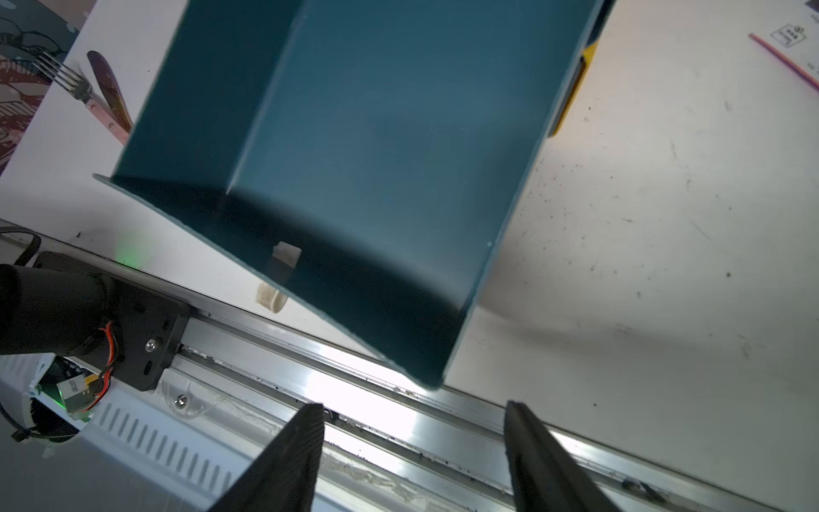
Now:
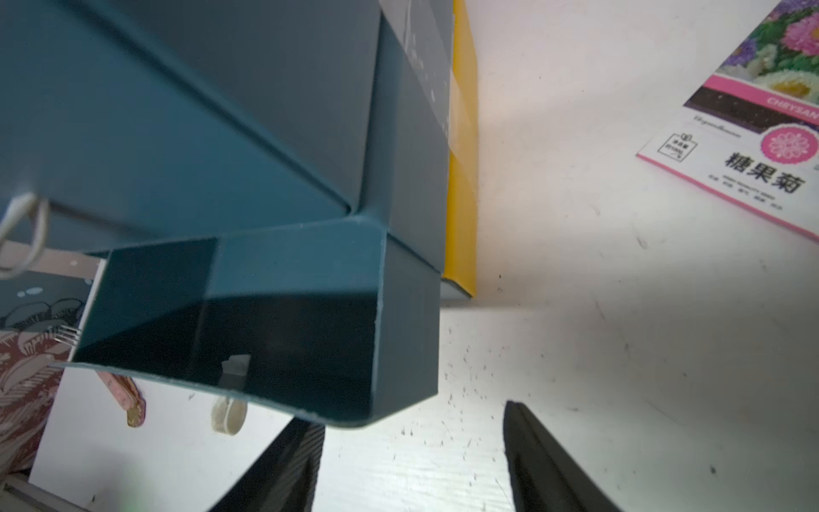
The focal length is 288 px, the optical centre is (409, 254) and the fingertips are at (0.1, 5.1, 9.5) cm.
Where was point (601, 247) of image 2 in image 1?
[691, 103]
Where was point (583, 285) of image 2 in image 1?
[666, 130]
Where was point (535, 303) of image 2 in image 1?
[617, 136]
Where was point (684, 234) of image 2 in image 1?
[768, 107]
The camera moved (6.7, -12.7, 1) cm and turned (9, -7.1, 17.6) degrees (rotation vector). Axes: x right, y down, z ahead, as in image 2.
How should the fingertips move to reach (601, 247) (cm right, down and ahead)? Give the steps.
Same point in image 1: (691, 103)
Lens distortion: small
Without the rotation = (691, 103) rotated by (-9, 7.1, -17.6) degrees = (680, 58)
Shift in y = 58 - 247 = -189 px
Pixels from centre = 58 - 254 = -196 px
Depth = (focal length * move down - pixels from centre * move ahead) / shift = (288 * (-12.7) - (-196) * 1) / (-189) = (-3657.6 - (-196)) / (-189) = -3461.6 / (-189) = 18.3 cm
Right of the camera = (x - centre x) * depth / focal length = (601 - 409) * 18.3 / 288 = 12.2 cm
Down from the camera = (y - centre y) * depth / focal length = (247 - 254) * 18.3 / 288 = -0.4 cm
Offset = (right, down, depth) - fingertips = (12.2, -0.4, 18.3) - (0.1, 5.1, 9.5) = (12.1, -5.5, 8.8) cm
Between the fingers? no
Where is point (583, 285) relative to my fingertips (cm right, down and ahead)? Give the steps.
Same point in image 1: (666, 130)
Lens distortion: small
Without the rotation = (666, 130) rotated by (-9, 7.1, -17.6) degrees = (666, 91)
Shift in y = 91 - 285 = -194 px
Pixels from centre = 91 - 254 = -163 px
Depth = (focal length * move down - pixels from centre * move ahead) / shift = (288 * (-12.7) - (-163) * 1) / (-194) = (-3657.6 - (-163)) / (-194) = -3494.6 / (-194) = 18.0 cm
Right of the camera = (x - centre x) * depth / focal length = (583 - 409) * 18.0 / 288 = 10.9 cm
Down from the camera = (y - centre y) * depth / focal length = (285 - 254) * 18.0 / 288 = 1.9 cm
Offset = (right, down, depth) - fingertips = (10.9, 1.9, 18.0) - (0.1, 5.1, 9.5) = (10.8, -3.2, 8.5) cm
Between the fingers? no
